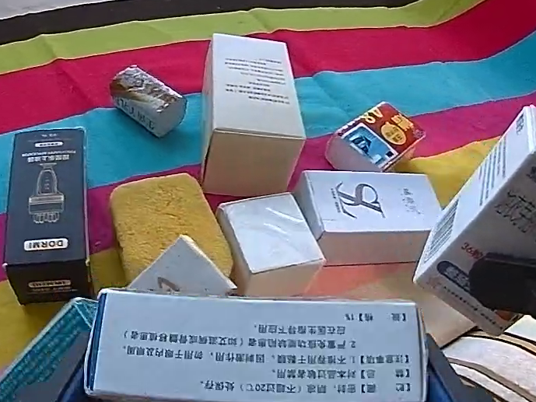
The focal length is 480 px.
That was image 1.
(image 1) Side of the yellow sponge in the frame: left.
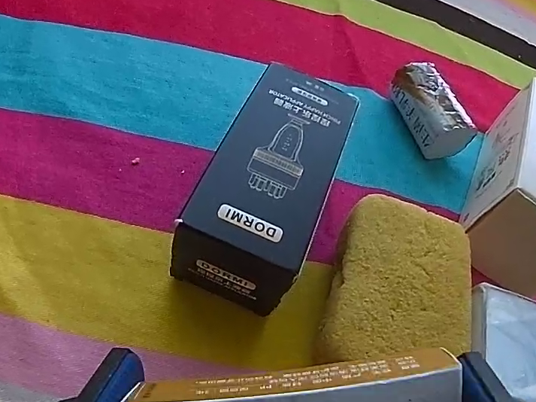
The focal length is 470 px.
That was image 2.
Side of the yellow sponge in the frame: right.
